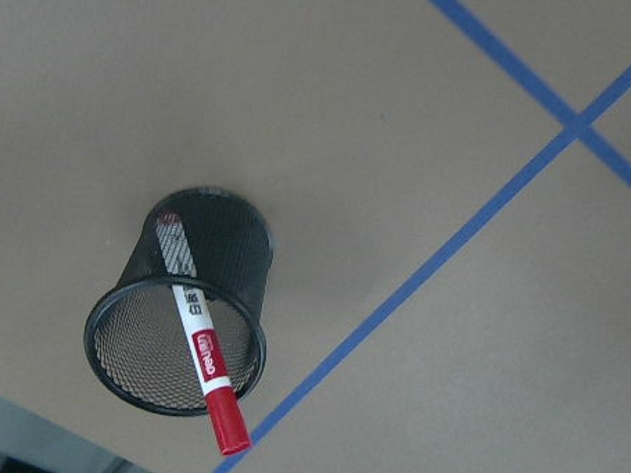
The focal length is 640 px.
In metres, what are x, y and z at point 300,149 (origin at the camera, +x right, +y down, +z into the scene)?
(-0.009, -0.054, 0.397)

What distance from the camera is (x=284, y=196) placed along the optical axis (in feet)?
1.35

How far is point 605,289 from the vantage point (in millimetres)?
436

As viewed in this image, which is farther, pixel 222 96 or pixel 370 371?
pixel 370 371

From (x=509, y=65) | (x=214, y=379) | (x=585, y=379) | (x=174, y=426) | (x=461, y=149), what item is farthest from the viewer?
(x=174, y=426)

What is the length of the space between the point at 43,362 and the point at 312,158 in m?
0.26

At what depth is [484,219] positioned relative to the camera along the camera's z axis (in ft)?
1.37

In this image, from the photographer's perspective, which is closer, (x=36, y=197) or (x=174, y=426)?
(x=36, y=197)

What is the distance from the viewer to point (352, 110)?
38.4 centimetres

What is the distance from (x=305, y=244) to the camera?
1.410ft

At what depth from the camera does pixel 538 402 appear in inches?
19.38

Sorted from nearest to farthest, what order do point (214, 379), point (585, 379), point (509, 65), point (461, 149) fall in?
point (214, 379), point (509, 65), point (461, 149), point (585, 379)

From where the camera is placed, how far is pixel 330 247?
1.415 ft

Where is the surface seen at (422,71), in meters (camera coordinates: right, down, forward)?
(0.063, -0.097, 0.371)

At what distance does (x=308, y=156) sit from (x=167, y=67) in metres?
0.10

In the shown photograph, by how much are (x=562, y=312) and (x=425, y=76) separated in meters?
0.20

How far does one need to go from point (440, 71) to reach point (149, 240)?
0.19 m

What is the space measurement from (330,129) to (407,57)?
2.47 inches

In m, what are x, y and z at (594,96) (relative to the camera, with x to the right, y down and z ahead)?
(0.167, -0.084, 0.376)

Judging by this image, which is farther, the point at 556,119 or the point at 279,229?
the point at 279,229

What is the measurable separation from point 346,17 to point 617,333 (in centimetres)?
29.1

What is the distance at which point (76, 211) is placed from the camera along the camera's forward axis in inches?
16.63

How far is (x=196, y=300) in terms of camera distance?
0.32 m
